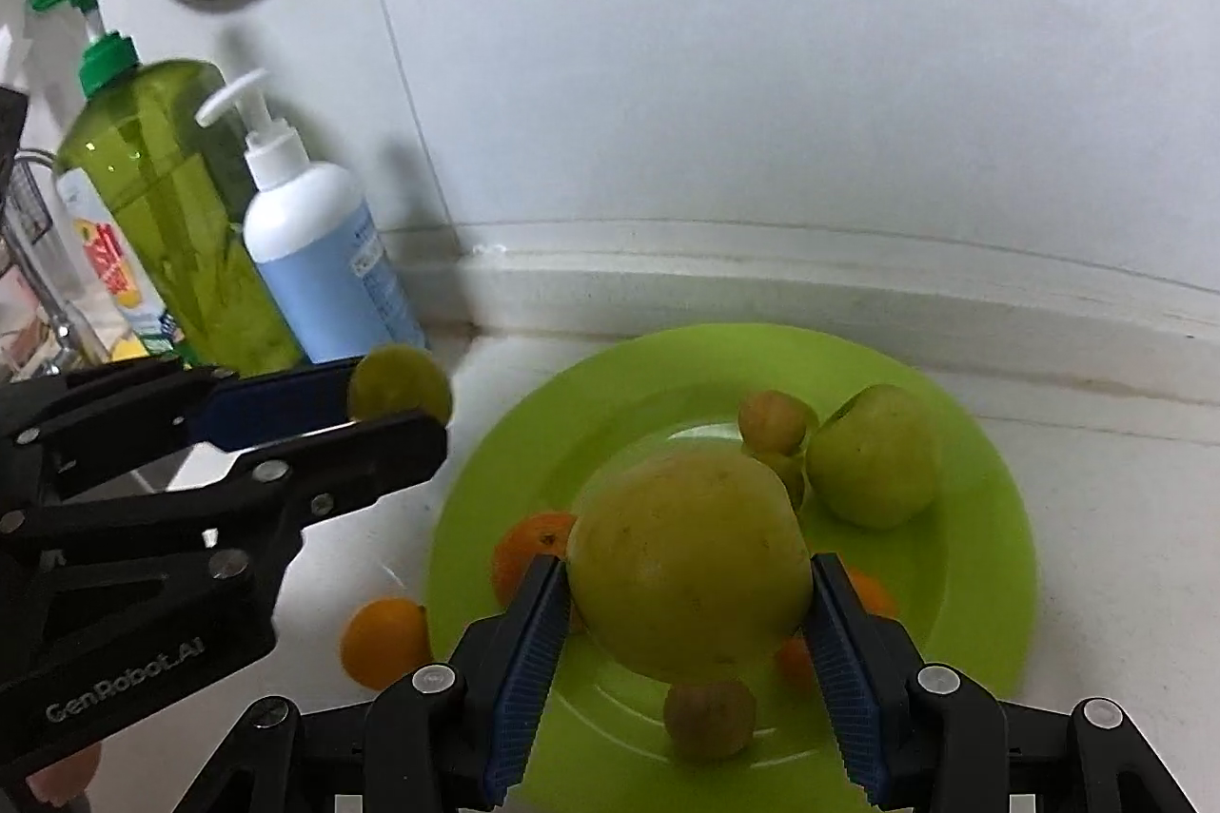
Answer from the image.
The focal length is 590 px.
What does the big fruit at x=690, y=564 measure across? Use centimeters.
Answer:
4.5
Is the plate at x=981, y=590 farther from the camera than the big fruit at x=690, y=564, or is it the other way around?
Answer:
plate
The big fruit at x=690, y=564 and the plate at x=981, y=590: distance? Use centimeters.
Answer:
13.1
